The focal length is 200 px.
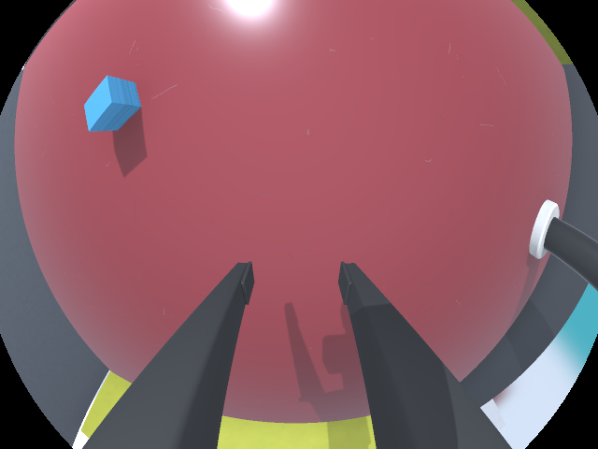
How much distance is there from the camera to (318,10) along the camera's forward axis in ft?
0.237

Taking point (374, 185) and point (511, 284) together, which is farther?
point (511, 284)

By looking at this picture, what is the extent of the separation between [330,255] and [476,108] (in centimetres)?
16.9

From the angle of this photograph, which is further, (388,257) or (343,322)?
(343,322)

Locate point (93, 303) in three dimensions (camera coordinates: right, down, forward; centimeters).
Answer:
(-31.3, 12.1, 16.6)

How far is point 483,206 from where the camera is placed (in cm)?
12.2

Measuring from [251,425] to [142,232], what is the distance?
0.533m

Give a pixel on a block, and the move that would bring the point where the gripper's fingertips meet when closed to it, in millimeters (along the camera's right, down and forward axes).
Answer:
(116, 108), offset (-114, -94, -13)

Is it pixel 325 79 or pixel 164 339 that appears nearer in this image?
pixel 325 79

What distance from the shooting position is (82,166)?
100 mm

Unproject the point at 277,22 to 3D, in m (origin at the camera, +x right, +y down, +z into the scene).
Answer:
(-0.014, -0.124, 0.076)

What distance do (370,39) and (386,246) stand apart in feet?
0.470

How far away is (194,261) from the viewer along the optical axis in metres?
0.135

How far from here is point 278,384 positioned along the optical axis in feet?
0.695

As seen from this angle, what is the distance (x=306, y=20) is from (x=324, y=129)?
7.8 centimetres

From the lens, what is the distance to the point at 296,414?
0.929 ft

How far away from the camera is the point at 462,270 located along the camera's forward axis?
146mm

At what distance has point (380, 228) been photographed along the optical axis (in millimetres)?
127
